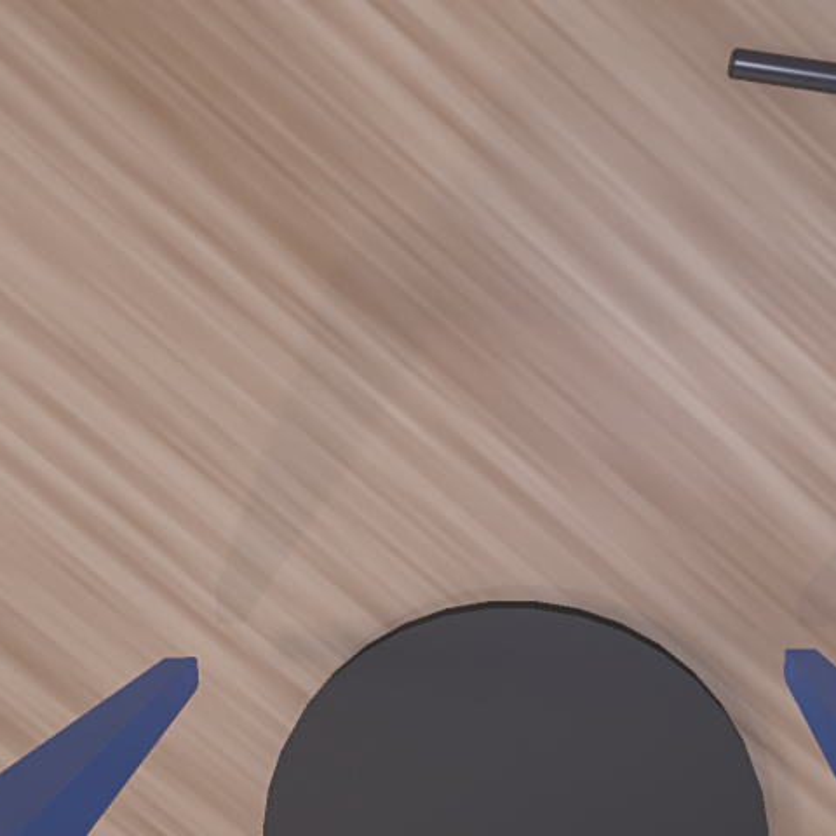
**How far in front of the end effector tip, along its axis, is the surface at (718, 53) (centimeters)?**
approx. 1.0 centimetres

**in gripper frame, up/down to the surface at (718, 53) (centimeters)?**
up: 9.6 centimetres

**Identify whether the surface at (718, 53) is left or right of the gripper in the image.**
right

